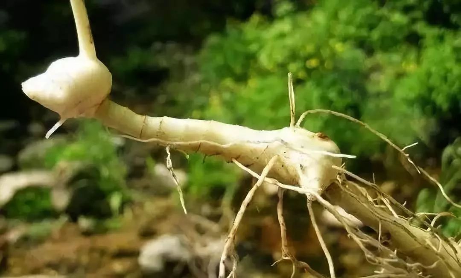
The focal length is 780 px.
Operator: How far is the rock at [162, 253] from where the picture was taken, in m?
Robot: 1.55
